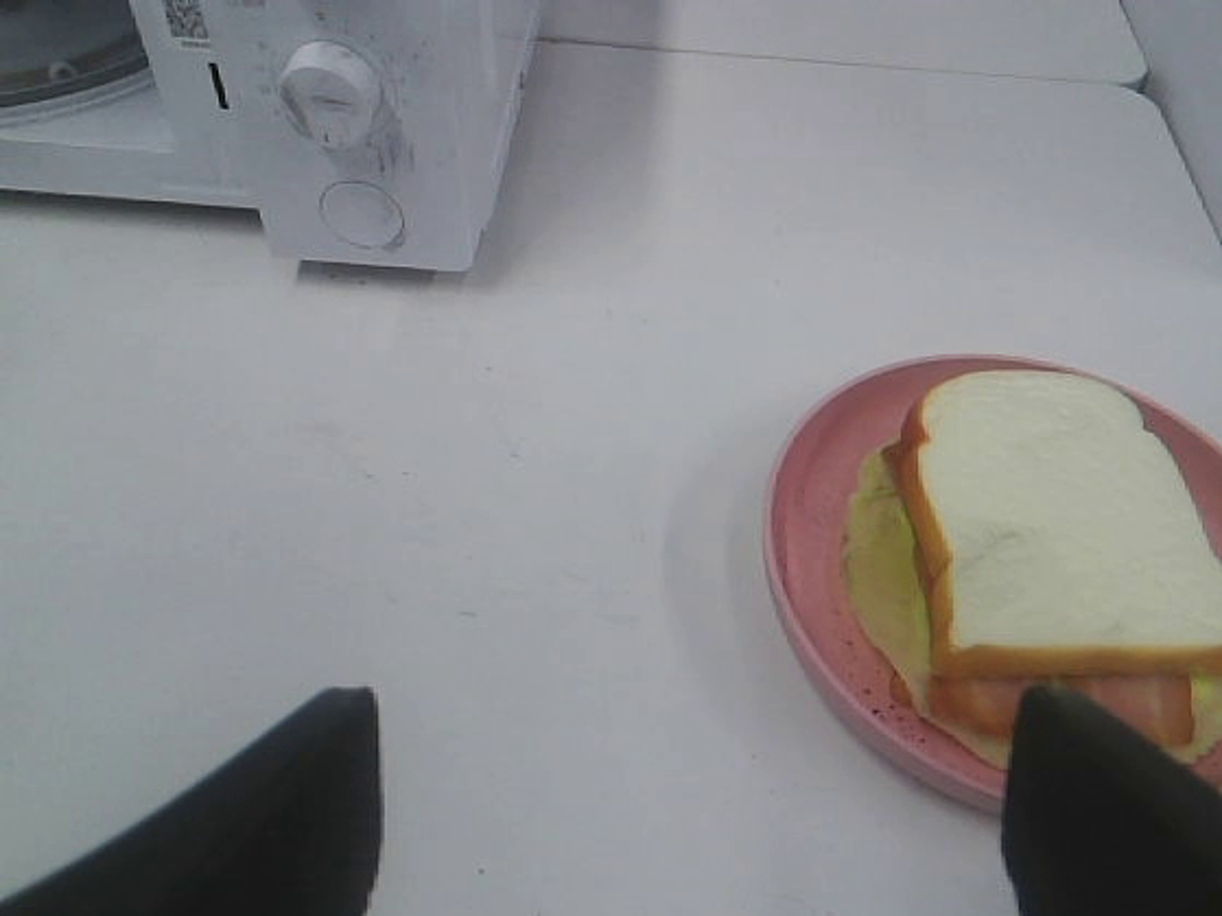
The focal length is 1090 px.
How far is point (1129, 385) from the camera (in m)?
0.526
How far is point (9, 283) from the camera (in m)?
0.514
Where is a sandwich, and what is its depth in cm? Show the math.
Pixel: (1070, 547)
Endpoints: (887, 660), (1195, 508)
Apparent span = sqrt((1195 - 887)^2 + (660 - 508)^2) = 343 px
Real span: about 12.7 cm
Depth = focal length * real span / apparent span = 1090 * 12.7 / 343 = 40.4 cm
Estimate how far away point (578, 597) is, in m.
0.425
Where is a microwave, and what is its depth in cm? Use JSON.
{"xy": [350, 110], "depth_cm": 43.3}
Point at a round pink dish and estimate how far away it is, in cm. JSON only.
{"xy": [796, 560], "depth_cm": 42.7}
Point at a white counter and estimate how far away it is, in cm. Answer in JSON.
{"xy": [547, 462], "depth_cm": 46.8}
